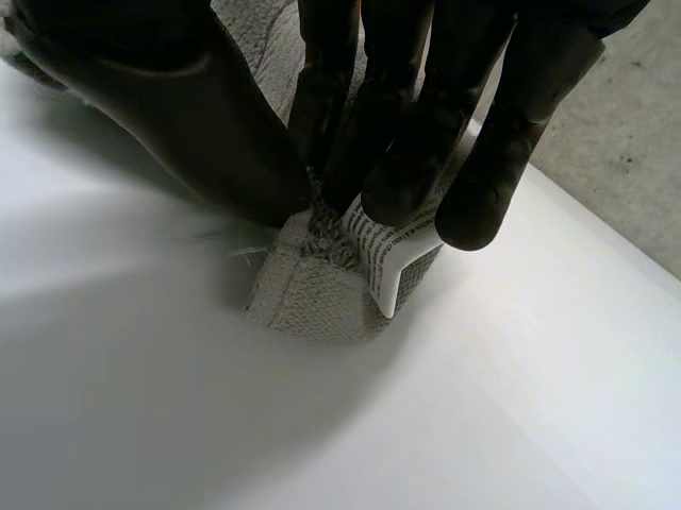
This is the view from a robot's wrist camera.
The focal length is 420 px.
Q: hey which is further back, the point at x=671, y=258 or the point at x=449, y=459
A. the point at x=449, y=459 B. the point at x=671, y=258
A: B.
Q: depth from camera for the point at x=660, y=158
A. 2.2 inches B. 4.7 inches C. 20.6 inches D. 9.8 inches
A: C.
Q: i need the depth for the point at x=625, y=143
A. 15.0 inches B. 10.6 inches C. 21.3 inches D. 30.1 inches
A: C.
